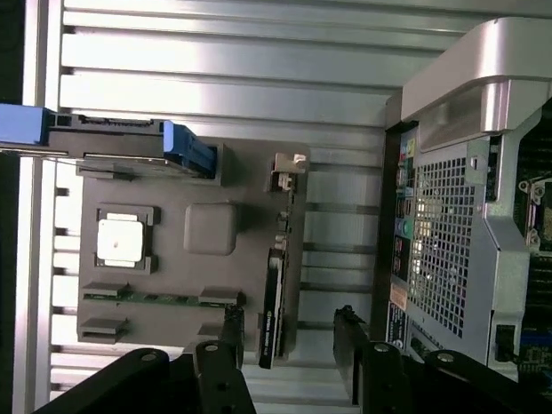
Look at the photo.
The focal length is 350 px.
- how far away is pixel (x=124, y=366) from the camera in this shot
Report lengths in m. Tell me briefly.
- Roughly 0.089 meters from the viewpoint.
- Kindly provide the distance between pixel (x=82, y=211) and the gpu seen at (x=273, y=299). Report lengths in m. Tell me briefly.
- 0.210 meters
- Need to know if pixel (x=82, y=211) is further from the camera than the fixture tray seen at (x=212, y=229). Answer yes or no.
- Yes
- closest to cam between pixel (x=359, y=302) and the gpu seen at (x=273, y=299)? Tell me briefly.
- The gpu seen at (x=273, y=299).
